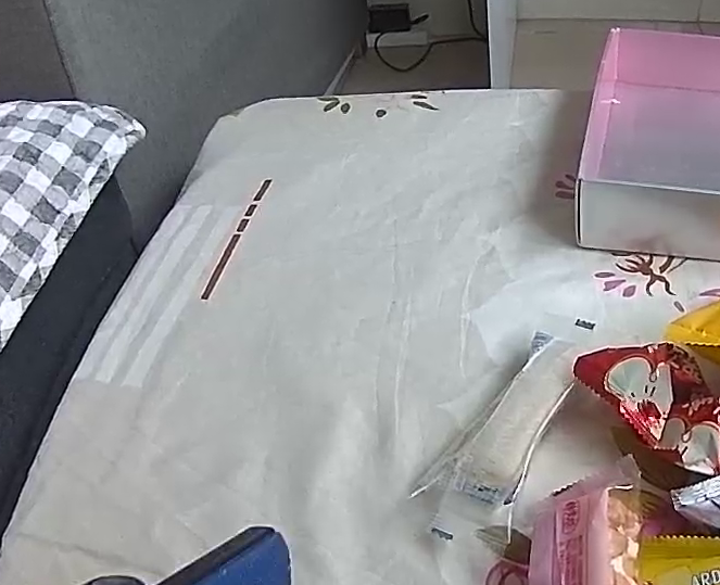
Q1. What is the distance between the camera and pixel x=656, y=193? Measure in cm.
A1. In camera coordinates, pixel x=656, y=193 has a depth of 39.2 cm.

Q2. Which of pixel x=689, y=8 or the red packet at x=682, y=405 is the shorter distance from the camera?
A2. Comparing how far pixel x=689, y=8 and the red packet at x=682, y=405 are from the camera, the nearer is the red packet at x=682, y=405.

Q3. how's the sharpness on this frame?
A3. a bit soft and grainy

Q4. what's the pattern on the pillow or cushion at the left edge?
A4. It has a checked pattern in grey and white.

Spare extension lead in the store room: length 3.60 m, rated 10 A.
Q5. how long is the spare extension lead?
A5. The spare extension lead is 3.60 m long.

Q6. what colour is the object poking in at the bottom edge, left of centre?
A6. dark blue

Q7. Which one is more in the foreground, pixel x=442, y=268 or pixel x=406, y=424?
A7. Of pixel x=406, y=424 and pixel x=442, y=268, the one nearer the lens is pixel x=406, y=424.

